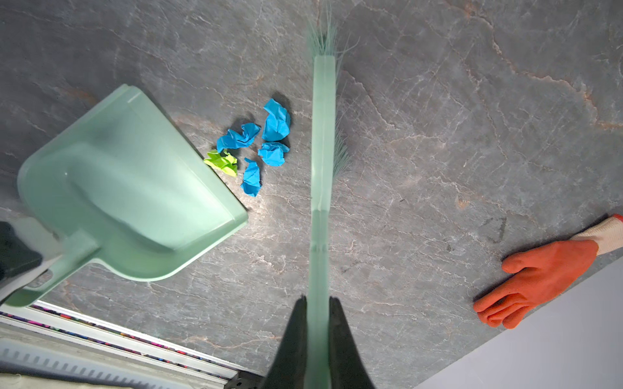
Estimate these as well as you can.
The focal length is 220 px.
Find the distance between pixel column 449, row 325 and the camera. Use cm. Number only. 37.2
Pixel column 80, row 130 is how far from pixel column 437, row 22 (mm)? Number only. 309
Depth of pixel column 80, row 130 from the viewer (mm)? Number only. 184
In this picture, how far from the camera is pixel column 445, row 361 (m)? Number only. 0.426
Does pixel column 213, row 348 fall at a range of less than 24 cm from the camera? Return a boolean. false
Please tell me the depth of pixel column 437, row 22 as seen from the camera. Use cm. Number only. 17.9
